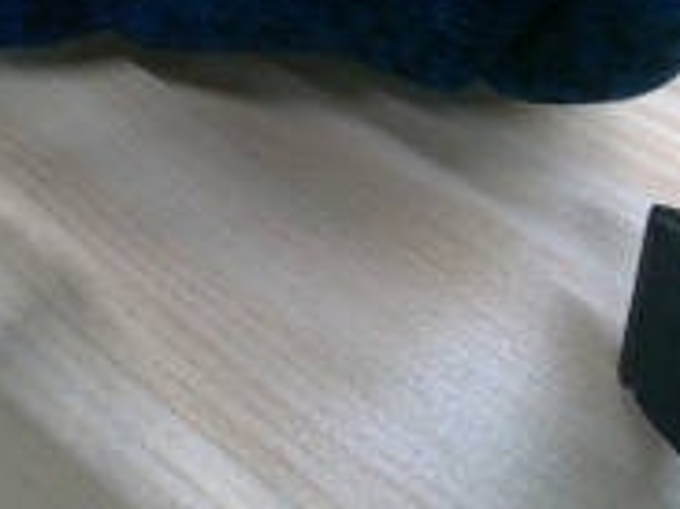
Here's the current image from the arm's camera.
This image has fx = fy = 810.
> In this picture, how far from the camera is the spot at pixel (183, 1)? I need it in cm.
Close to 10.3 cm.
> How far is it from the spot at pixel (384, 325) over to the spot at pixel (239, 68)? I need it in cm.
Straight line: 4.5 cm.
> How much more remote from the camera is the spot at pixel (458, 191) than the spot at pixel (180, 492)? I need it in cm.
The spot at pixel (458, 191) sits 2.1 cm further back.
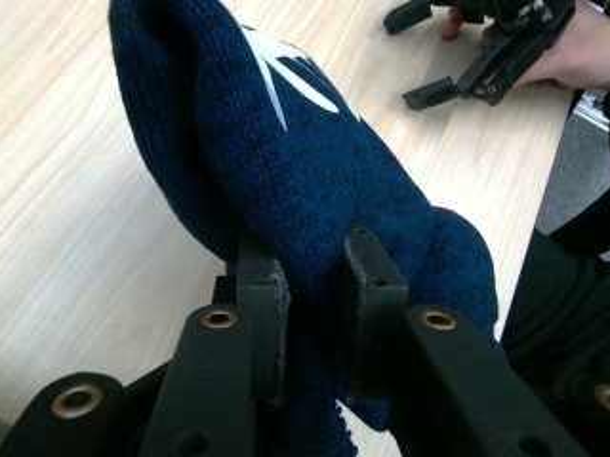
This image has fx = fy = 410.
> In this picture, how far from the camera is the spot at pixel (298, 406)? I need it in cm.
Close to 9.3 cm.
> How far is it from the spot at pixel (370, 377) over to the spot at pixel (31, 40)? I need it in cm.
Straight line: 36.9 cm.
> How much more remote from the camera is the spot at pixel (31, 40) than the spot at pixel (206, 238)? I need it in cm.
The spot at pixel (31, 40) sits 19.7 cm further back.
